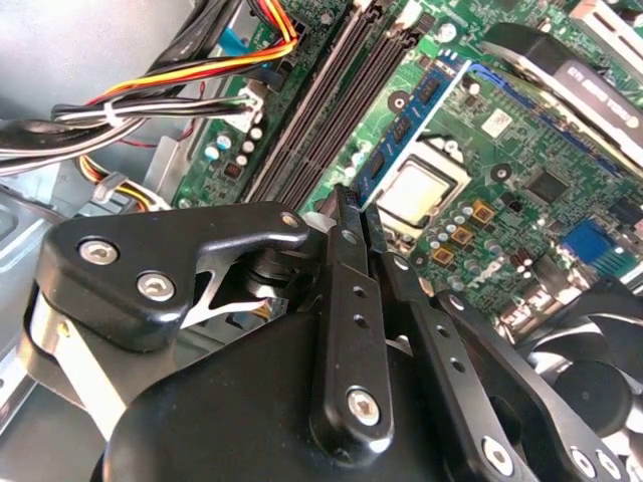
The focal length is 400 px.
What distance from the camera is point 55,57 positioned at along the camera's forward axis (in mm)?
214

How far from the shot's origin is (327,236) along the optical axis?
125 millimetres

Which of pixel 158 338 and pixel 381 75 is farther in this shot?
pixel 381 75

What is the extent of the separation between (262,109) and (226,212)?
0.360ft

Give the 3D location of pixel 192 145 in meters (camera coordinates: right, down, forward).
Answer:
(-0.075, -0.055, 0.234)

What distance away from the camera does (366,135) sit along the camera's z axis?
0.220 m

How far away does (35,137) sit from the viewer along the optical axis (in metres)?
0.154

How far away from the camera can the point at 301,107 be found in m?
0.203

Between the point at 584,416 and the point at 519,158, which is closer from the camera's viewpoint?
the point at 584,416

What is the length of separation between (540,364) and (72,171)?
0.285 m

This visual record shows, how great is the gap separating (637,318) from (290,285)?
18.4 cm

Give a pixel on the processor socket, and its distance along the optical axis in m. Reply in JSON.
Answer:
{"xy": [417, 192], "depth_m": 0.233}

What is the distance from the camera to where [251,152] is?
219mm

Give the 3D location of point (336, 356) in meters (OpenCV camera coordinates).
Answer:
(0.003, 0.021, 0.071)

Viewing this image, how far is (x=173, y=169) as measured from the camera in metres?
0.242

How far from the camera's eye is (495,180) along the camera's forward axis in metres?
0.234

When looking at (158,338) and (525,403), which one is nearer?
(158,338)

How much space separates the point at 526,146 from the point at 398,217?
8.2 centimetres
